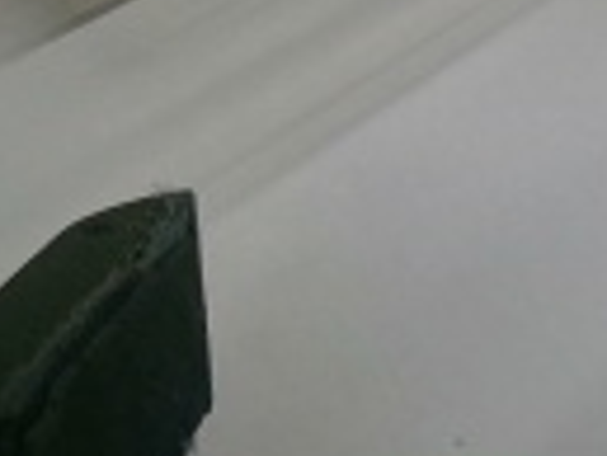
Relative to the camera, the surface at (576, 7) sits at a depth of 24.7cm.
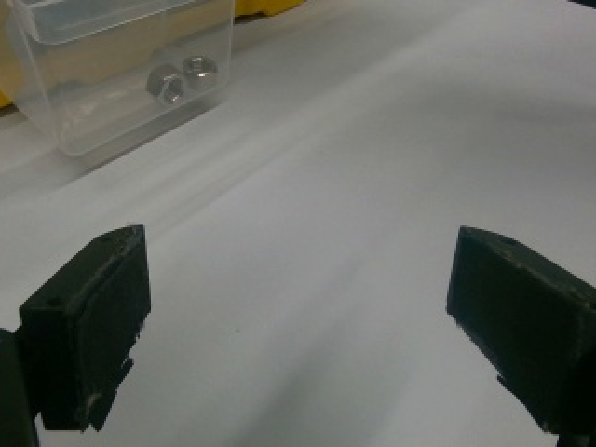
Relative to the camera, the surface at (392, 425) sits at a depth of 17.3cm.
